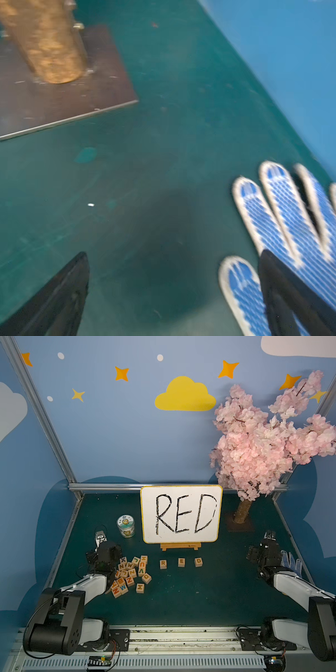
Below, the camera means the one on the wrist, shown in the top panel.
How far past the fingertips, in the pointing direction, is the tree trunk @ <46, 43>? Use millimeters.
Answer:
152
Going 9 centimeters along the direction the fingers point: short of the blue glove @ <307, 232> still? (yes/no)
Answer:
No.
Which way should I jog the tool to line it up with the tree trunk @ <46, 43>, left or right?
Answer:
left
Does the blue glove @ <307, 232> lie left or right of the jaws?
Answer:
right
